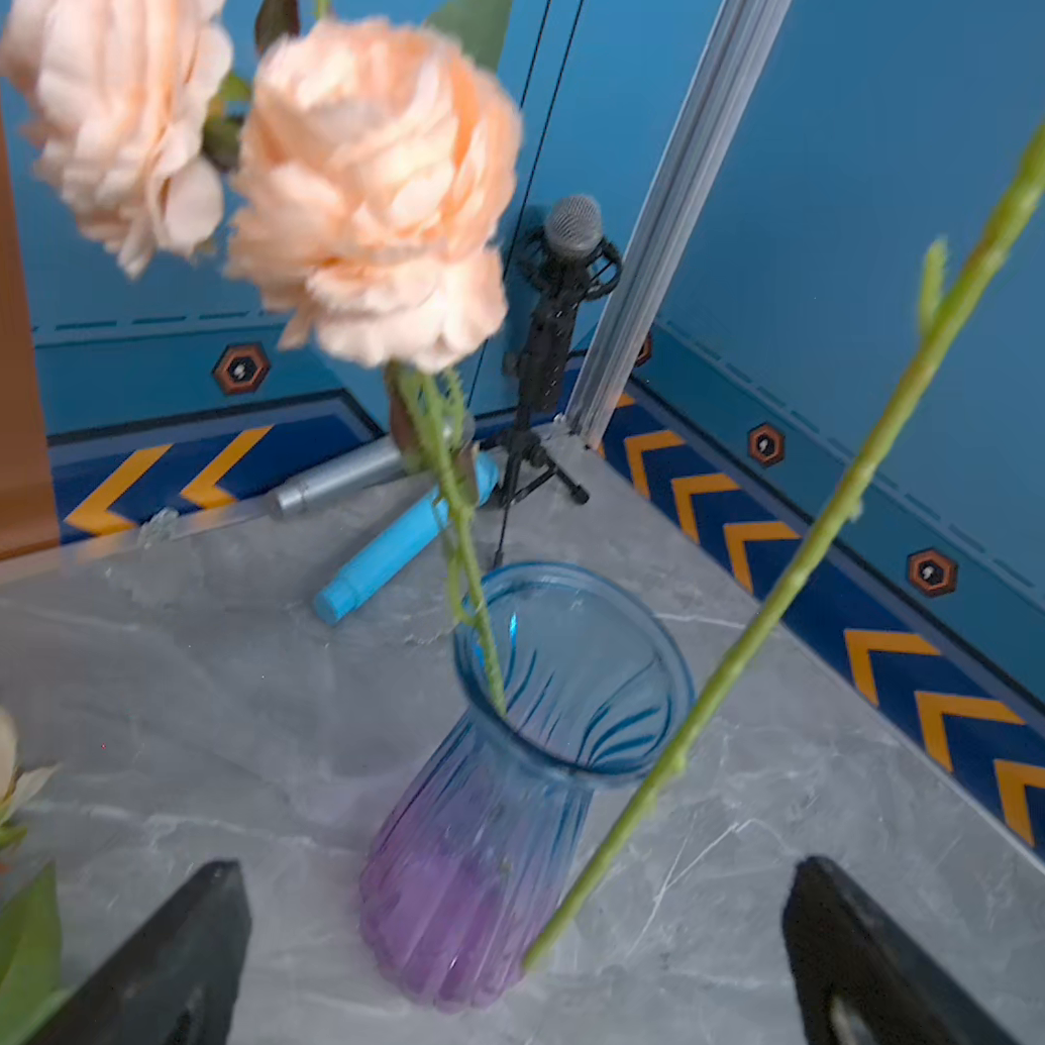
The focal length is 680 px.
Prompt: On which side should I place a label so it stays clear of the large green leaf seen at x=15, y=964, left or right?
Response: Right

Prompt: Suppose the peach-pink bloom seen at x=379, y=139 and the large green leaf seen at x=15, y=964 traded spots. Would the peach-pink bloom seen at x=379, y=139 then be farther from the camera than the large green leaf seen at x=15, y=964?
Response: Yes

Prompt: Slicing the image top to bottom at a point between the peach-pink bloom seen at x=379, y=139 and the large green leaf seen at x=15, y=964, would the peach-pink bloom seen at x=379, y=139 be in the left or right half?
Response: Right

Prompt: In 'the peach-pink bloom seen at x=379, y=139 is ___ the camera than the vase seen at x=474, y=846', which phrase, farther from or closer to, would make the sentence wrong?
Response: Farther from

